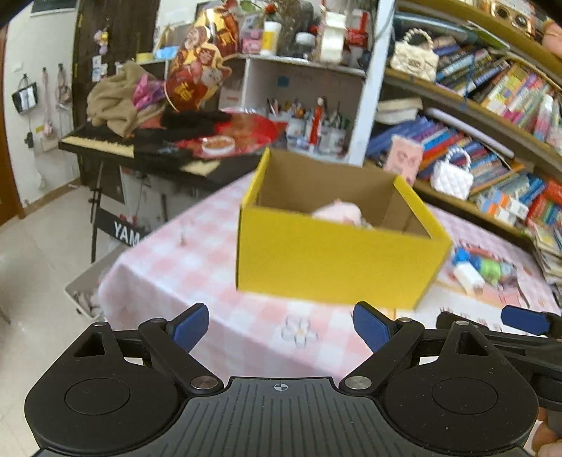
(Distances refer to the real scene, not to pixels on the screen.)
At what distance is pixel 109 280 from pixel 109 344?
0.331 m

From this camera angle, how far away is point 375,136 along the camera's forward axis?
2.318 feet

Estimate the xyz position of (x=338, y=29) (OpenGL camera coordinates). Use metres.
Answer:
(0.137, 0.522, -0.476)

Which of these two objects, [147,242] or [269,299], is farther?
[147,242]

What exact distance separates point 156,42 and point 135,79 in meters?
0.387

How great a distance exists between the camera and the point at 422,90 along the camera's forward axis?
0.588 m

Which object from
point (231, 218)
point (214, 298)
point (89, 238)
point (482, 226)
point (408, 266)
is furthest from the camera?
point (89, 238)

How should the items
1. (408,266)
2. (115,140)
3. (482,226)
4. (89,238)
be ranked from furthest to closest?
(89,238), (115,140), (482,226), (408,266)

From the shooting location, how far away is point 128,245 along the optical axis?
3.222ft

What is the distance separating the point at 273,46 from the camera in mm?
660

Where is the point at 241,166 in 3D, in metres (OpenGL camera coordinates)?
(-0.095, 0.175, -0.583)

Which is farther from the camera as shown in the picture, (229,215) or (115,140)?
(115,140)

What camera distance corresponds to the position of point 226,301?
0.292 metres

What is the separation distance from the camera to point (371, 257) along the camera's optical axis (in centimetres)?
26.4

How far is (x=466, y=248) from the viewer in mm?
488

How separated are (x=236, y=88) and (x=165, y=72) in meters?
0.326

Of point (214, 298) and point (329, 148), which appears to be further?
point (329, 148)

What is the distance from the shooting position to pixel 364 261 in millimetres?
268

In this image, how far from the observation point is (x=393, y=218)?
41.8 centimetres

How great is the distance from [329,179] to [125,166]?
0.575 meters

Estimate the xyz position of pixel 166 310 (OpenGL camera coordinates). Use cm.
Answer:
(-14.6, -8.7, -30.2)

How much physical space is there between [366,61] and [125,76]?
94.8cm

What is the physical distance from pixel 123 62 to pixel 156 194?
958 millimetres
